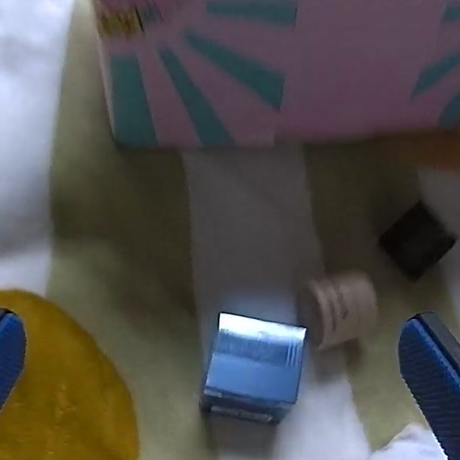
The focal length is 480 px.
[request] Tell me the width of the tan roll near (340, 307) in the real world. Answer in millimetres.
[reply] 34
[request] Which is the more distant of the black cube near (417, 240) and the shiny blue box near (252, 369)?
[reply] black cube
